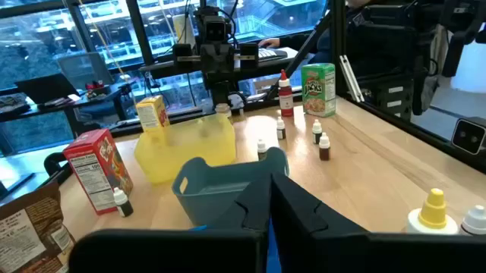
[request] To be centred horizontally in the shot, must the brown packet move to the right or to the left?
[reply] Right.
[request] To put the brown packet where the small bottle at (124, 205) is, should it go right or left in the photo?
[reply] Right.
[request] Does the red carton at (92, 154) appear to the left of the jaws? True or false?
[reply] True.
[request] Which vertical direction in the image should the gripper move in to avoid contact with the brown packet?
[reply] Up.
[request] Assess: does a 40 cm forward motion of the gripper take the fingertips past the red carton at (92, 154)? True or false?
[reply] True.
